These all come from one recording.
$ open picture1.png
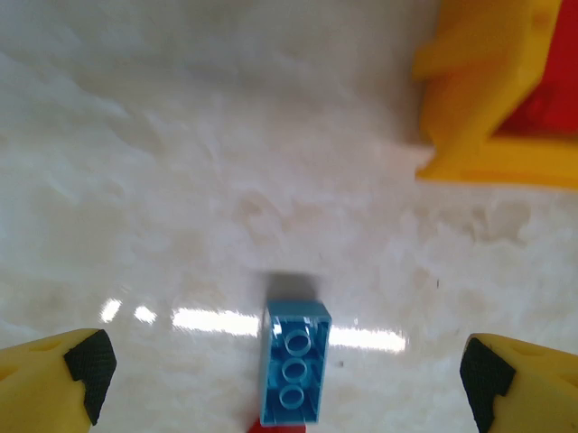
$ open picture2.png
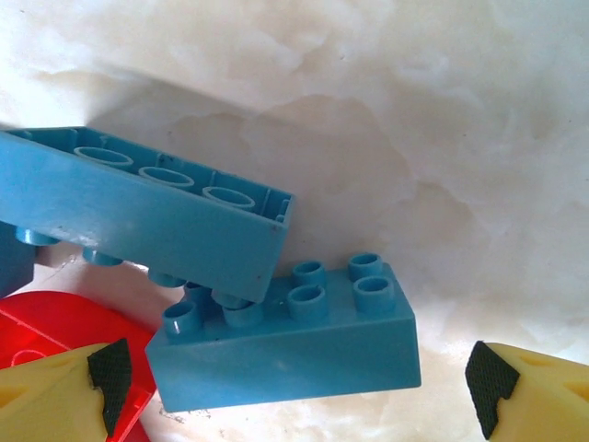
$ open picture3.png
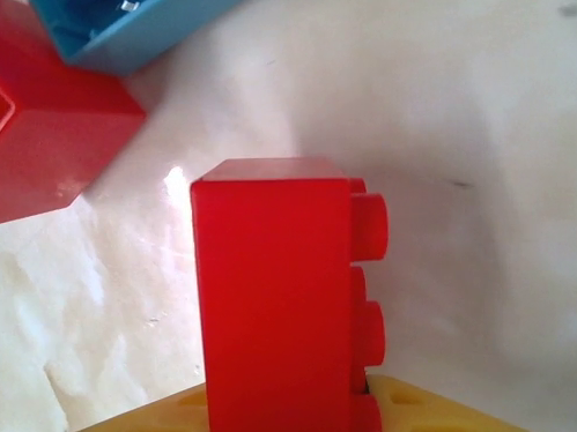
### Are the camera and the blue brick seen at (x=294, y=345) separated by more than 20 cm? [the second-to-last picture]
no

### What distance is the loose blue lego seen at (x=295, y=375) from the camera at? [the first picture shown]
18.5 cm

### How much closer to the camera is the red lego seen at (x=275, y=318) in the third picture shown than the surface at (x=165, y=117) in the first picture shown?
11.3 cm

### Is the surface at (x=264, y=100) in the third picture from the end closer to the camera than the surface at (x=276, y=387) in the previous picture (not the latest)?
no

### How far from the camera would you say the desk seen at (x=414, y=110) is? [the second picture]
9.6 cm

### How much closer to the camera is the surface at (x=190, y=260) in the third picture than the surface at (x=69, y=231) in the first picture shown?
6.2 cm

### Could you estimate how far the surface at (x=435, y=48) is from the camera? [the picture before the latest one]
9.1 cm

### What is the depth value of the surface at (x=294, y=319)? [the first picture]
18.3 cm

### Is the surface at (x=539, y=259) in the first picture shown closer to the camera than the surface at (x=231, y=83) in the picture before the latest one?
no

